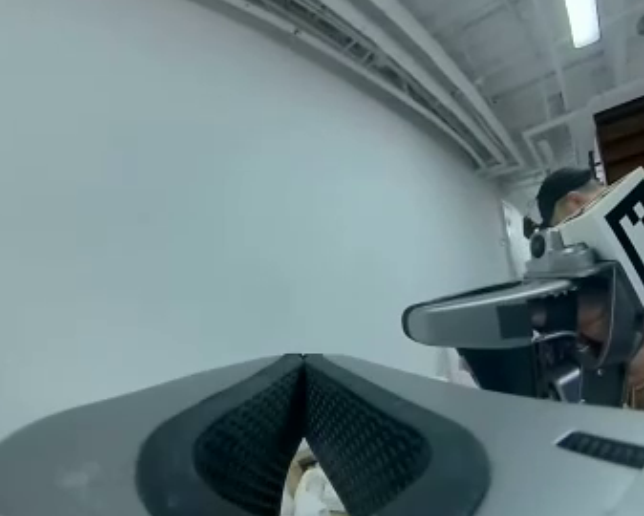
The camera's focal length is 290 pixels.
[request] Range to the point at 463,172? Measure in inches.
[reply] 100.0 inches
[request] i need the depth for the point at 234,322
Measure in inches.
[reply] 34.8 inches
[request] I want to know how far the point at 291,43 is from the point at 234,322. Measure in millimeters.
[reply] 1358 millimeters
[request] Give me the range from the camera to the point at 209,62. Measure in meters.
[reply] 0.905 meters
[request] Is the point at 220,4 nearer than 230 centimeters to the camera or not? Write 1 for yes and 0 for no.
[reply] 1
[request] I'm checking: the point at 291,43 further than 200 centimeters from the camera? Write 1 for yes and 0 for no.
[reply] 0
